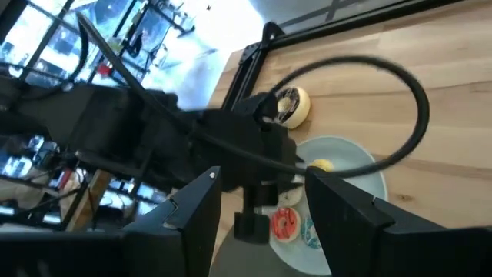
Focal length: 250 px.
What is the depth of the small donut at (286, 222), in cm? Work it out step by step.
Actual size ≈ 4.7 cm
Edges: (285, 208), (285, 242)
Size in the image = 242 - 208 = 34 px
Distance = focal length * actual size / size in the image = 250 * 4.7 / 34 = 34.6 cm
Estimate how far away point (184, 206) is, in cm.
6.8
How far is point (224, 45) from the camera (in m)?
2.902
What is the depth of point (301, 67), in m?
0.509
